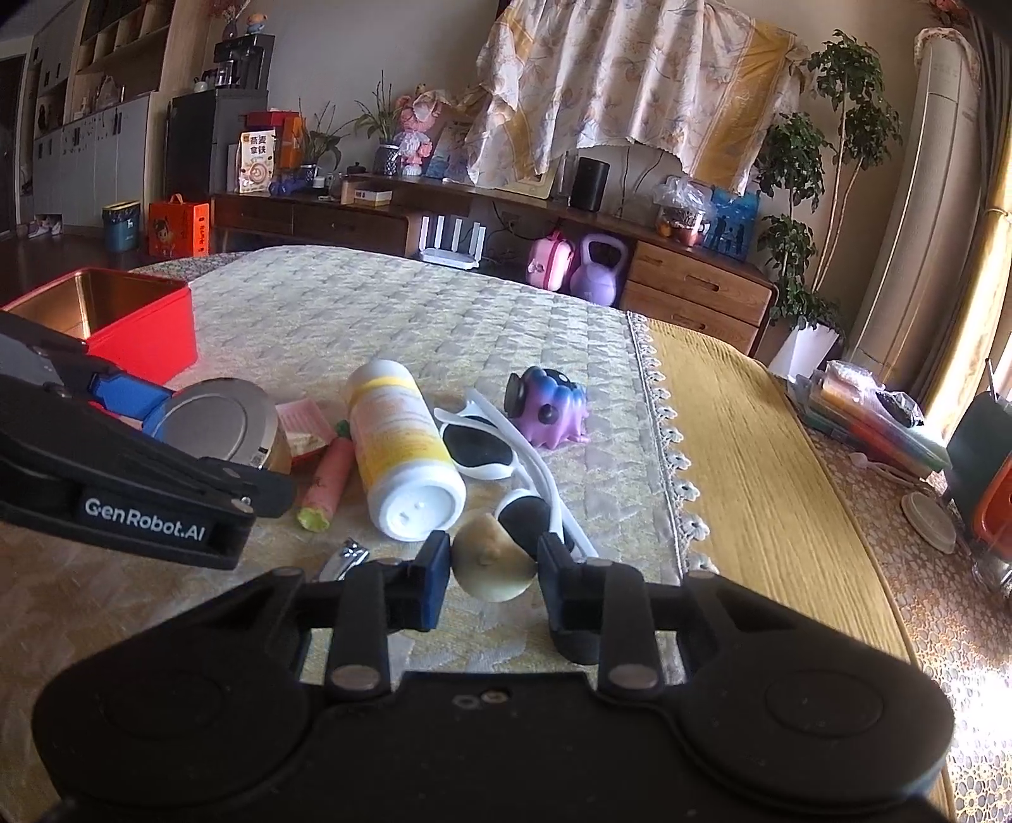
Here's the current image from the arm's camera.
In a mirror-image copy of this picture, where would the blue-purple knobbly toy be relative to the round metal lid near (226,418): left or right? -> left
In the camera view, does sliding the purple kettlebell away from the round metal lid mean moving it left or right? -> right
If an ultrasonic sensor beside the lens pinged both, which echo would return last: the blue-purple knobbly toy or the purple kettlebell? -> the purple kettlebell
